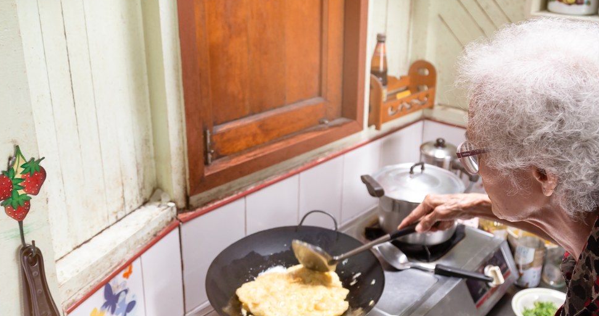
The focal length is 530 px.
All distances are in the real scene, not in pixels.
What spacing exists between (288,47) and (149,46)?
508 mm

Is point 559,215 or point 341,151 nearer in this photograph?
point 559,215

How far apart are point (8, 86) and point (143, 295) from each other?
67 centimetres

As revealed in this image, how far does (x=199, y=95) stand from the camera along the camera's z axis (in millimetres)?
1324

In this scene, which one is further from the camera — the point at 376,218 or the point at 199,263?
the point at 376,218

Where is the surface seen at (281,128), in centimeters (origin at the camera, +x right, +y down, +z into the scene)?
(-5, -9, 166)

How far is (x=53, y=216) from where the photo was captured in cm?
108

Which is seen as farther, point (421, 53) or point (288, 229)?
point (421, 53)

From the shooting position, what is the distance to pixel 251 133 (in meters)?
1.56

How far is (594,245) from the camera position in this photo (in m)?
0.84

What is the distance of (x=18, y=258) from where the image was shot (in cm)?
87

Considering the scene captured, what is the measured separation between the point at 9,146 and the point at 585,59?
2.91ft

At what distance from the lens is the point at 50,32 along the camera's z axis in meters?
1.01

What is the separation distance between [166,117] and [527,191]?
0.81 metres

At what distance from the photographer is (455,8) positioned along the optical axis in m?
2.15

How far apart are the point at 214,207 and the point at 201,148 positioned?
184 mm

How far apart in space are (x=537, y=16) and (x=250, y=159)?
114cm

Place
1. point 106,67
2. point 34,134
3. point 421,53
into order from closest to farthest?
point 34,134 → point 106,67 → point 421,53

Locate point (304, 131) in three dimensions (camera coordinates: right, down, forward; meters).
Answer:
(0.02, -0.09, 1.76)

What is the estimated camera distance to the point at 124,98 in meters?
1.22

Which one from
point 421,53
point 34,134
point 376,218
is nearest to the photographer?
point 34,134

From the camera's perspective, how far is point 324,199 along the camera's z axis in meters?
1.85

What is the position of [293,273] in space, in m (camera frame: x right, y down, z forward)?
(-0.02, 0.29, 1.36)
